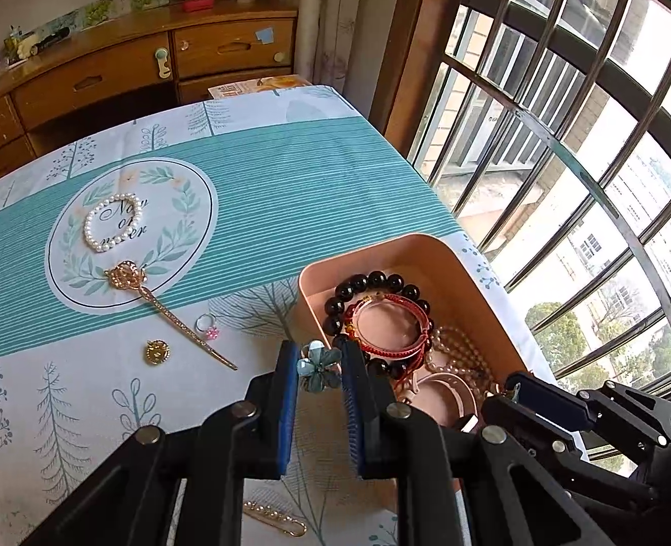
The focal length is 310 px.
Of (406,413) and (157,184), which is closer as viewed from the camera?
(406,413)

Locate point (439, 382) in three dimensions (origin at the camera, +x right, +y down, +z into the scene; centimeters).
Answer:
(8.2, 8.5, 22.4)

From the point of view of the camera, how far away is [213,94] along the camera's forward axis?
0.588m

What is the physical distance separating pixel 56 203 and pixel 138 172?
0.120 m

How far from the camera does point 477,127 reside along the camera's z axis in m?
1.079

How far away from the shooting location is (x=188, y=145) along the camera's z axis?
0.334 m

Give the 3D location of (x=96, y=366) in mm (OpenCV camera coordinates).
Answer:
(-187, 74, 185)

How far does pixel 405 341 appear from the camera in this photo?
240 mm

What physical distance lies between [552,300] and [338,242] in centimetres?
148.4

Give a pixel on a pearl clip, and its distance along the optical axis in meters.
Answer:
(274,518), 0.155 meters

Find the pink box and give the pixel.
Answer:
[452,288]

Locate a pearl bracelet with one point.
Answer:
(106, 228)

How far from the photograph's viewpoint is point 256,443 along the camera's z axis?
7.0 cm

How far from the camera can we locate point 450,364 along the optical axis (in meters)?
0.231

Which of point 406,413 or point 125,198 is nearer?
point 406,413

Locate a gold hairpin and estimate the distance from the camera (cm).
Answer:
(164, 309), 21.6 cm

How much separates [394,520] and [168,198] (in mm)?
353

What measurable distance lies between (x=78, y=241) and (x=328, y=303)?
0.262 meters

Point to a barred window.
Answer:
(596,131)

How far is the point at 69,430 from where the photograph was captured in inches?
5.94

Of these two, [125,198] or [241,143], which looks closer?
[125,198]

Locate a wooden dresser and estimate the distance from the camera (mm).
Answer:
(114, 76), 540 mm

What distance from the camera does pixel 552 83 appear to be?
16.25 inches
